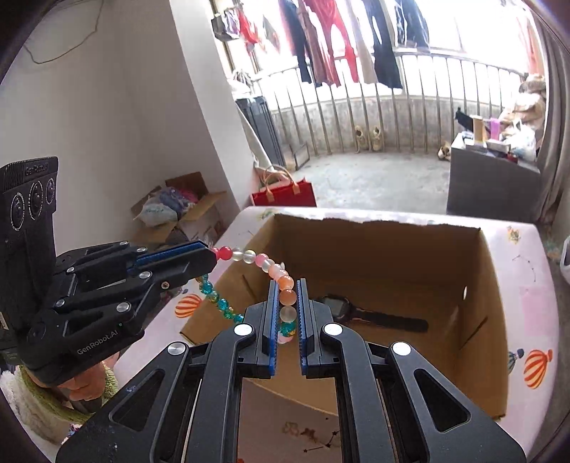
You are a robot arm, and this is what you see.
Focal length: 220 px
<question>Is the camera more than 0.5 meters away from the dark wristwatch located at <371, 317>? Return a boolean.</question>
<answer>false</answer>
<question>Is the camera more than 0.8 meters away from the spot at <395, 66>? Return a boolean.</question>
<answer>true</answer>
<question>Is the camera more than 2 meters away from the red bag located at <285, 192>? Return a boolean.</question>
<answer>false</answer>
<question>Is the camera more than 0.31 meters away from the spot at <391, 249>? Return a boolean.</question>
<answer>false</answer>
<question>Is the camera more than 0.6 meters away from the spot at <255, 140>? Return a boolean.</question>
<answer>true</answer>
